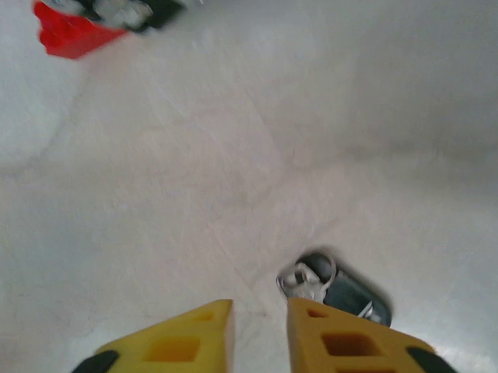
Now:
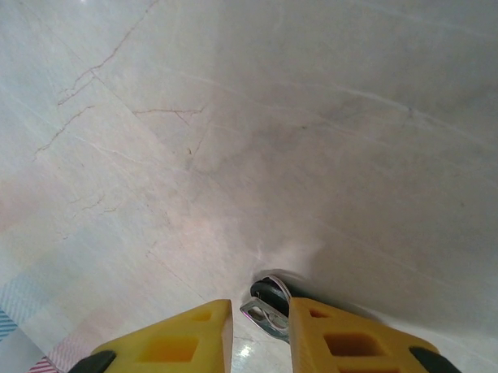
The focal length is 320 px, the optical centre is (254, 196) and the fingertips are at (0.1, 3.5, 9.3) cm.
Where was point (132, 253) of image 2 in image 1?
[186, 225]
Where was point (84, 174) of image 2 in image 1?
[185, 153]
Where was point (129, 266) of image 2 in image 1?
[173, 239]
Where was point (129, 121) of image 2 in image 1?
[256, 124]
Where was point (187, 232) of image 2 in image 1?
[257, 210]
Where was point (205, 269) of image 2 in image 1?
[256, 244]
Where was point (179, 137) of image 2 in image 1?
[290, 142]
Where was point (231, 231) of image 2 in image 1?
[297, 212]
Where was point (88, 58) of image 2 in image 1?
[248, 81]
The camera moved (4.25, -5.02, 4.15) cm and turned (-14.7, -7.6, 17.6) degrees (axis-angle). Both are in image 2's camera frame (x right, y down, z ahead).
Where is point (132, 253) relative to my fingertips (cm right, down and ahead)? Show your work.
In image 1: (186, 225)
Lens distortion: small
Corrected for the turn = (186, 225) rotated by (14.7, 7.6, -17.6) degrees = (228, 156)
Shift in y = 156 - 253 = -97 px
Pixels from centre = 156 - 196 = -40 px
Depth = (focal length * move down - pixels from centre * move ahead) / shift = (320 * (-5.02) - (-40) * 4.15) / (-97) = (-1606.4 - (-166)) / (-97) = -1440.4 / (-97) = 14.8 cm
Right of the camera = (x - centre x) * depth / focal length = (132 - 254) * 14.8 / 320 = -5.6 cm
Down from the camera = (y - centre y) * depth / focal length = (253 - 196) * 14.8 / 320 = 2.6 cm
Offset = (right, down, depth) - fingertips = (-5.6, 2.6, 14.8) - (0.1, 3.5, 9.3) = (-5.7, -0.9, 5.5) cm
Between the fingers? no
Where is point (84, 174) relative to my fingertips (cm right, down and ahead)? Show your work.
In image 1: (185, 153)
Lens distortion: small
Corrected for the turn = (185, 153) rotated by (14.7, 7.6, -17.6) degrees = (202, 86)
Shift in x = 202 - 84 = 118 px
Pixels from centre = 202 - 254 = -52 px
Depth = (focal length * move right - pixels from centre * move ahead) / shift = (320 * 4.25 - (-52) * 4.15) / 118 = (1360 - (-215.8)) / 118 = 1575.8 / 118 = 13.4 cm
Right of the camera = (x - centre x) * depth / focal length = (84 - 254) * 13.4 / 320 = -7.1 cm
Down from the camera = (y - centre y) * depth / focal length = (174 - 196) * 13.4 / 320 = -0.9 cm
Offset = (right, down, depth) - fingertips = (-7.1, -0.9, 13.4) - (0.1, 3.5, 9.3) = (-7.2, -4.4, 4.1) cm
Between the fingers? no
